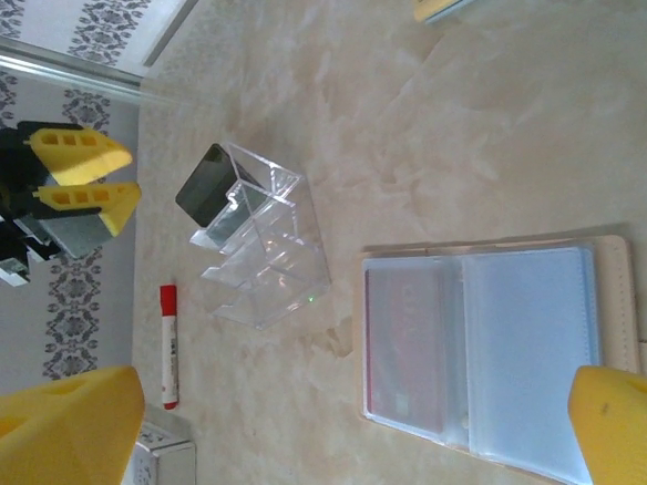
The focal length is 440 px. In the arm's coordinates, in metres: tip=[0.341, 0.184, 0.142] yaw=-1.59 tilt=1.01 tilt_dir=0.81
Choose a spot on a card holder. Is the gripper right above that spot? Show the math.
Card holder: at (522, 331)
Spot straight below the gripper: (589, 343)
Offset right in the image ≈ -0.029 m
Offset up in the image ≈ 0.002 m
Image right, in the arm's axes = (cos(yaw), sin(yaw)) = (cos(-1.59), sin(-1.59)) = (-0.019, -1.000)
Image up, in the arm's axes = (-sin(yaw), cos(yaw)) = (1.000, -0.019)
Move = offset right · image right + offset up · image up = -0.029 · (-0.019, -1.000) + 0.002 · (1.000, -0.019) = (0.003, 0.029) m
Goal = tip + move = (0.341, 0.184) + (0.003, 0.029) = (0.344, 0.213) m
Distance to move = √(0.003² + 0.029²) = 0.029 m
Lined up (within 0.02 m)? 0.029 ≥ 0.02, so no
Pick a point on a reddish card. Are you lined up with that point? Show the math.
Reddish card: at (404, 342)
Spot straight below the gripper: (589, 343)
Offset right in the image ≈ -0.101 m
Offset up in the image ≈ -0.007 m
Image right, in the arm's axes = (cos(yaw), sin(yaw)) = (cos(-1.59), sin(-1.59)) = (-0.019, -1.000)
Image up, in the arm's axes = (-sin(yaw), cos(yaw)) = (1.000, -0.019)
Move = offset right · image right + offset up · image up = -0.101 · (-0.019, -1.000) + (-0.007) · (1.000, -0.019) = (-0.005, 0.101) m
Goal = tip + move = (0.341, 0.184) + (-0.005, 0.101) = (0.336, 0.285) m
Distance to move = √((-0.005)² + 0.101²) = 0.101 m
Lined up (within 0.02 m)? 0.101 ≥ 0.02, so no
